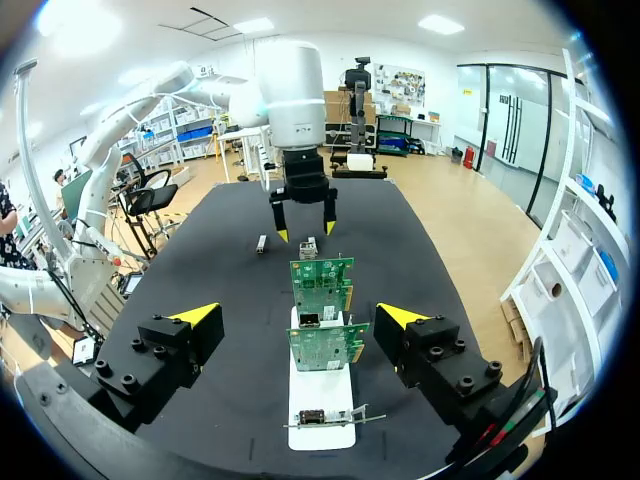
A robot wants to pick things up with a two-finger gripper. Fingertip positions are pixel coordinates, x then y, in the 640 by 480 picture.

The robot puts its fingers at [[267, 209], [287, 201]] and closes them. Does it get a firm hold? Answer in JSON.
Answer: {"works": true}

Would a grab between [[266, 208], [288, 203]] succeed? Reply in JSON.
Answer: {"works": true}

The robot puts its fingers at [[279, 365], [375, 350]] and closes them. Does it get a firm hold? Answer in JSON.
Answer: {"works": false, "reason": "slips"}

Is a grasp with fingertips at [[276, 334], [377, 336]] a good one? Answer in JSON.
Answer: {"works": true}

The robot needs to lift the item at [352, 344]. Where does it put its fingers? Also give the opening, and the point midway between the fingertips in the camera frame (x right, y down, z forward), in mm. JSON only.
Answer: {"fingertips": [[281, 342], [369, 331]], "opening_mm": 79, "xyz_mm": [17, 92, 167]}

